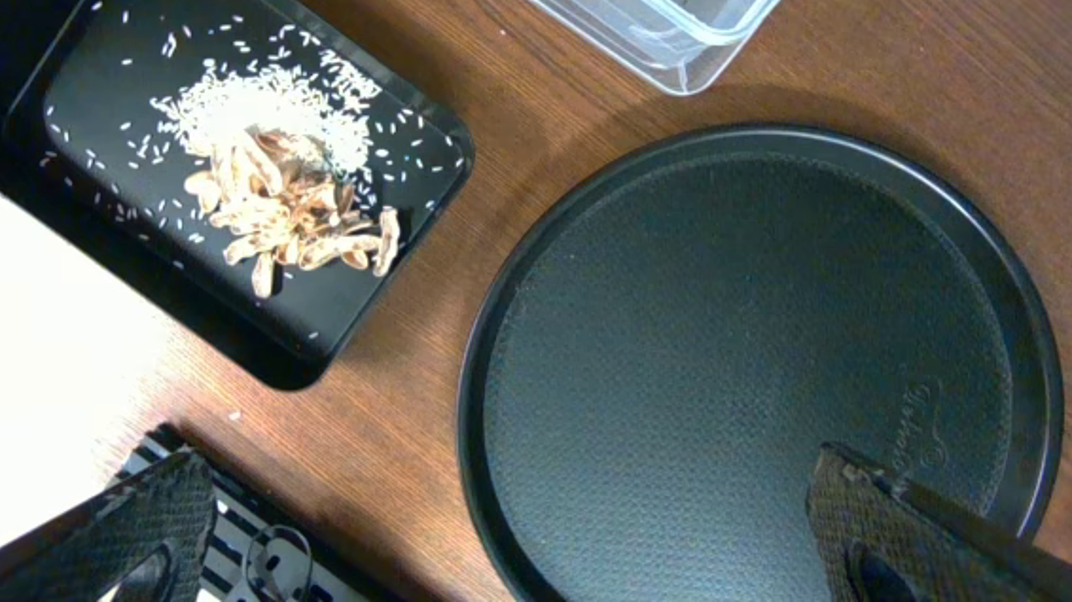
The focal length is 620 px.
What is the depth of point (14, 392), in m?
0.394
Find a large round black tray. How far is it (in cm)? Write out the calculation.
Pixel: (762, 356)
Edges: (464, 364), (1057, 364)
Apparent size = 1057 - 464 = 593 px
Physical size ≈ 35.7 cm
Depth = focal length · physical size / apparent size = 620 · 35.7 / 593 = 37.3 cm
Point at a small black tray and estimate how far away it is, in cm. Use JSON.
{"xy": [23, 131], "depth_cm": 38.1}
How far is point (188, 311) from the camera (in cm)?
37.4
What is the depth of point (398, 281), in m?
0.388
